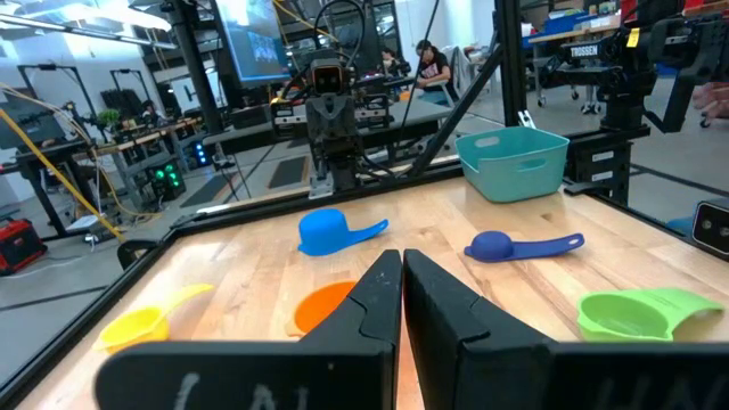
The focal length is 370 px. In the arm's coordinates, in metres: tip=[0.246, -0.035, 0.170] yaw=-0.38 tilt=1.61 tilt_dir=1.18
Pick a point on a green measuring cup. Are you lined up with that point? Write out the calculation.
Green measuring cup: at (623, 314)
Going straight down, the gripper lands: below the image
Error right in the image: about 0.169 m
Error up in the image: about 0.157 m
Image right, in the arm's axes = (cos(yaw), sin(yaw)) = (cos(-0.38), sin(-0.38)) = (0.929, -0.371)
Image up, in the arm's axes = (-sin(yaw), cos(yaw)) = (0.371, 0.929)
Move = error right * image right + error up * image up = 0.169 * (0.929, -0.371) + 0.157 * (0.371, 0.929) = (0.215, 0.083) m
New position = tip + move = (0.246, -0.035) + (0.215, 0.083) = (0.461, 0.048) m
Length of the move = sqrt(0.215^2 + 0.083^2) = 0.230 m
Lined up (within 0.02 m)? 0.230 >= 0.02, so no
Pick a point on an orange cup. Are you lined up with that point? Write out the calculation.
Orange cup: at (314, 308)
Going straight down, the gripper lands: below the image
Error right in the image: about -0.088 m
Error up in the image: about 0.207 m
Image right, in the arm's axes = (cos(yaw), sin(yaw)) = (cos(-0.38), sin(-0.38)) = (0.929, -0.371)
Image up, in the arm's axes = (-sin(yaw), cos(yaw)) = (0.371, 0.929)
Move = error right * image right + error up * image up = -0.088 * (0.929, -0.371) + 0.207 * (0.371, 0.929) = (-0.005, 0.225) m
New position = tip + move = (0.246, -0.035) + (-0.005, 0.225) = (0.241, 0.190) m
Length of the move = sqrt((-0.005)^2 + 0.225^2) = 0.225 m
Lined up (within 0.02 m)? 0.225 >= 0.02, so no
